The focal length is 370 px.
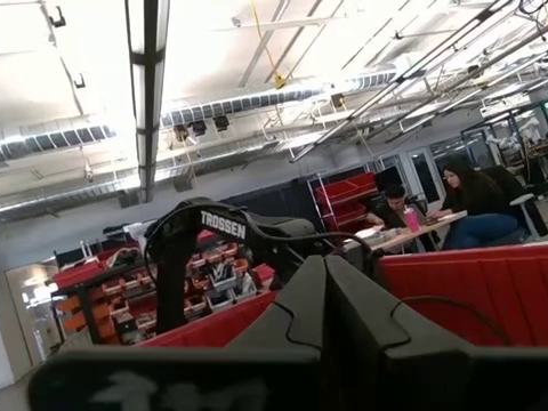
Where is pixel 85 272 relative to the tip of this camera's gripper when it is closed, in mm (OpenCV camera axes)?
(-1240, 414, 2315)

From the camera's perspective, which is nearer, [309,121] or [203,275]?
[203,275]

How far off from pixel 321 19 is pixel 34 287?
15.033ft

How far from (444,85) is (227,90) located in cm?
296.3

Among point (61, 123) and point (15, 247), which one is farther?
point (15, 247)

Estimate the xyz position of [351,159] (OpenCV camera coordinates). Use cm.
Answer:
(107.1, -64.1, 509.2)

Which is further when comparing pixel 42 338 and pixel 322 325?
pixel 42 338

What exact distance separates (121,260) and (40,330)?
3217mm

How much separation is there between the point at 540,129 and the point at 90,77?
5278mm

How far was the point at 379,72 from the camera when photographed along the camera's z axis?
4.384m

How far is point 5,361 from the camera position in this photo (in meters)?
4.487

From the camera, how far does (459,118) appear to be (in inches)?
198.74

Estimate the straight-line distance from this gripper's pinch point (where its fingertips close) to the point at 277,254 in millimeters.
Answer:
357

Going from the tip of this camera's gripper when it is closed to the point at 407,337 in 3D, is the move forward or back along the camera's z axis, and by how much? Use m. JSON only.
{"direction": "back", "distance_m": 0.050}

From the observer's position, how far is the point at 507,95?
483.0cm

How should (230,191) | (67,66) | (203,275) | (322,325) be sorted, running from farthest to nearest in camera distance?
(230,191) > (67,66) > (203,275) > (322,325)

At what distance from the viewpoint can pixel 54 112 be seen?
3.554m

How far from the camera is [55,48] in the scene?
2702mm

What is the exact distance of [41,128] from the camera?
343.0 cm

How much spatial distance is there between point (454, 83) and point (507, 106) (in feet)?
2.664

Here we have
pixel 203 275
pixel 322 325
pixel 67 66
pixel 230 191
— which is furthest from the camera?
pixel 230 191

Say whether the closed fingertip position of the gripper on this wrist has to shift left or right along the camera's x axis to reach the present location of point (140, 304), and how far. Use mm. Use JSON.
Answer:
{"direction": "left", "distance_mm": 841}

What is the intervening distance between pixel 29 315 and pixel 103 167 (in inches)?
82.23

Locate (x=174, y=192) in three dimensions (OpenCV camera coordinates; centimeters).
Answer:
(-132.4, -17.5, 495.5)

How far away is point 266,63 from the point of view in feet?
12.318

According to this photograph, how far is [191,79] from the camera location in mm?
3628

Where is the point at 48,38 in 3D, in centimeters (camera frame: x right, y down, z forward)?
(-161.8, -120.2, 268.6)
